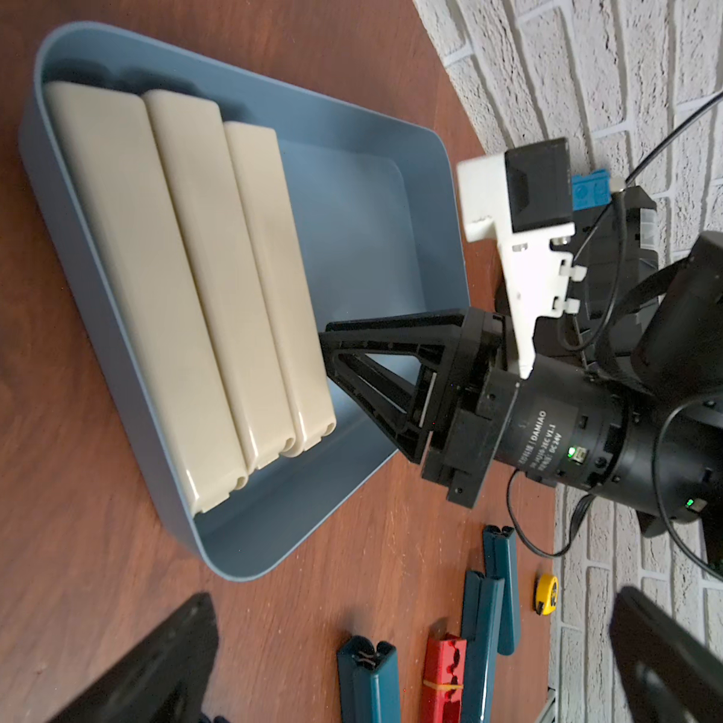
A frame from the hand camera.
**The shallow light blue plastic tray @ column 365, row 164 relative to the end effector axis, up/down, as seen from the wrist camera?**
Up by 3.2 inches.

**What lateral offset separates the shallow light blue plastic tray @ column 365, row 164 from the gripper's fingertips?**
Left by 1.6 inches.

**How deep is the shallow light blue plastic tray @ column 365, row 164 relative to the fingertips, in the gripper's pointing direction?**
10.7 inches.

